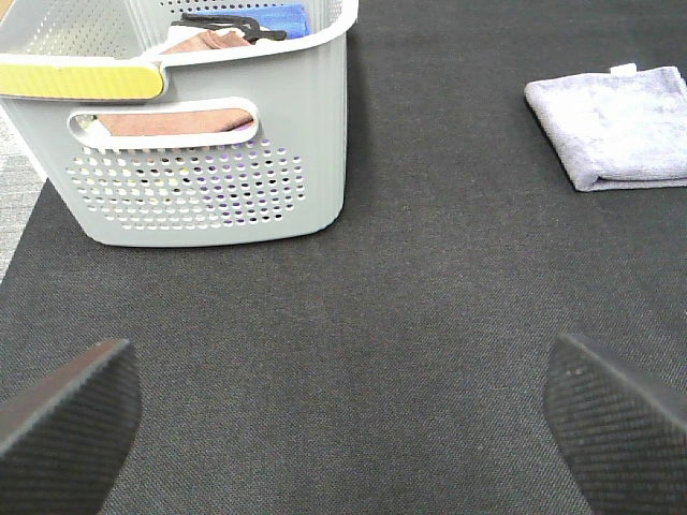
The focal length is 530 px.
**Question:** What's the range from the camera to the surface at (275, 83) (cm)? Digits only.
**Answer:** 32

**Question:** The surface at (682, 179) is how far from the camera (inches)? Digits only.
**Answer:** 19

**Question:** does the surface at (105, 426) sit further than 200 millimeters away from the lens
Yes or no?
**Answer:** No

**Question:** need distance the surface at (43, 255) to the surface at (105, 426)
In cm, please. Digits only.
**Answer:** 41

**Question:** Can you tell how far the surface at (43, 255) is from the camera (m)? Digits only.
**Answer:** 0.45

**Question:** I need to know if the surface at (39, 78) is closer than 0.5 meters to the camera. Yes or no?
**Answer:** Yes

